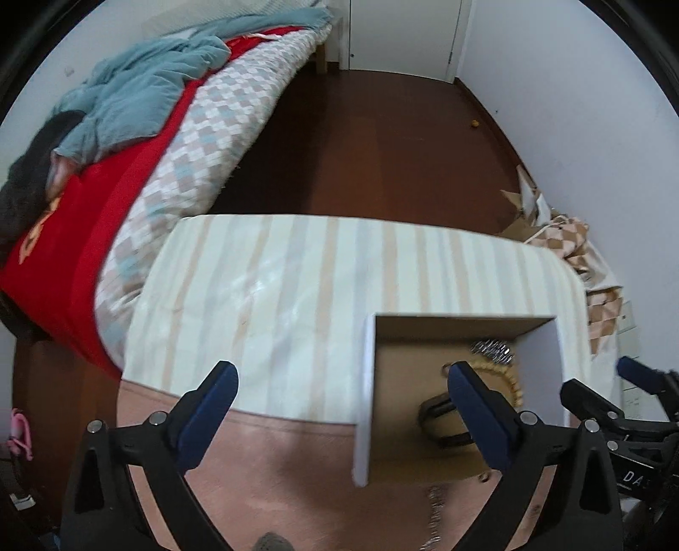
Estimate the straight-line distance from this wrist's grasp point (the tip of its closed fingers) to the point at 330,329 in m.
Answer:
0.115

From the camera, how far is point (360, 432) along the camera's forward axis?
146 millimetres

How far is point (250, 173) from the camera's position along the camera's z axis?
3.149ft

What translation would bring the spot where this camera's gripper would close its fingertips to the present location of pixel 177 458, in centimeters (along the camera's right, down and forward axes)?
(-4.8, 1.6, -7.8)

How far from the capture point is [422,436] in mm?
201

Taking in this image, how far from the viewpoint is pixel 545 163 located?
0.787 m

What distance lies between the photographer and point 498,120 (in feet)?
3.600

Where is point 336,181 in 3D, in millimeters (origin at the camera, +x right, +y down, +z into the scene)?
(-18, -405, 942)

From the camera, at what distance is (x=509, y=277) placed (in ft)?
0.884

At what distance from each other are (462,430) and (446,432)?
0.058 ft

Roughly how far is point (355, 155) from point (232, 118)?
2.318 feet

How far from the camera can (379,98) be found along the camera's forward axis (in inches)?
50.45

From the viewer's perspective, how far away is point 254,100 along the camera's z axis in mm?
457

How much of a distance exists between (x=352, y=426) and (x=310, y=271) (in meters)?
0.159

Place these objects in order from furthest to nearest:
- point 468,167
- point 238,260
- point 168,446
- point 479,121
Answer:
point 479,121, point 468,167, point 238,260, point 168,446

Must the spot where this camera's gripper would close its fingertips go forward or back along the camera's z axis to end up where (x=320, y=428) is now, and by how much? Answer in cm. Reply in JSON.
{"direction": "forward", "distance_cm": 7.6}

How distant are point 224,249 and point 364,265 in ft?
0.533

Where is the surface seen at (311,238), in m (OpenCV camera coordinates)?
(-0.033, -0.054, 0.287)

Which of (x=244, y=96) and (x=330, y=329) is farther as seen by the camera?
(x=244, y=96)

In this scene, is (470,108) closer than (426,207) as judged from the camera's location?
No

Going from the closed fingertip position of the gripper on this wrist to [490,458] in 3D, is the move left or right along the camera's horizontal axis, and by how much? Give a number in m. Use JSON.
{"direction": "right", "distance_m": 0.051}

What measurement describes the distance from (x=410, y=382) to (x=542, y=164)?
3.967 feet

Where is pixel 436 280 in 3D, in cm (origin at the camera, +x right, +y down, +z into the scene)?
(10.2, -0.7, 26.8)

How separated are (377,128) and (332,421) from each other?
4.280 feet

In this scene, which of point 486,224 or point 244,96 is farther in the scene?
point 486,224

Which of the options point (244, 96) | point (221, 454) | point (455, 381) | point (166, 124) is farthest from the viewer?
point (244, 96)

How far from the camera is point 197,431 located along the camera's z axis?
6.7cm
